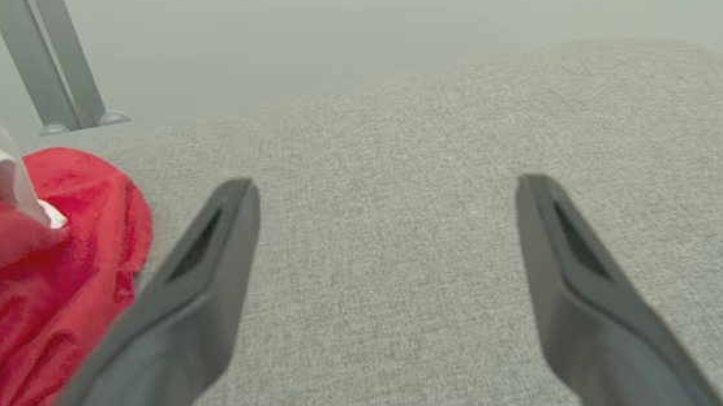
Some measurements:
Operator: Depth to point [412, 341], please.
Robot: About 0.249 m
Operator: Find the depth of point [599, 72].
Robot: About 0.426 m
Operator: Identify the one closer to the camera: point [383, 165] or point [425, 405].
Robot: Point [425, 405]
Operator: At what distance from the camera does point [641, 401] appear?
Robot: About 0.070 m
